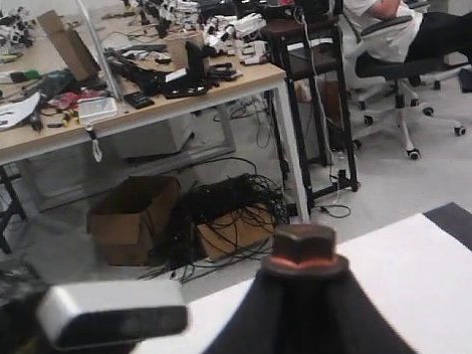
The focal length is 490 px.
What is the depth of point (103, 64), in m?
1.94
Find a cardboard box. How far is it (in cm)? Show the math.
Pixel: (129, 221)
Opposite edges: (110, 263), (145, 177)
Apparent size = √((145 − 110)² + (263 − 177)²) = 93 px
Actual size ≈ 41.7 cm
Distance from the camera = focal length × actual size ÷ apparent size = 490 × 41.7 ÷ 93 = 219.7 cm
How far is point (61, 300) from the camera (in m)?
0.25
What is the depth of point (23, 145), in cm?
159.7
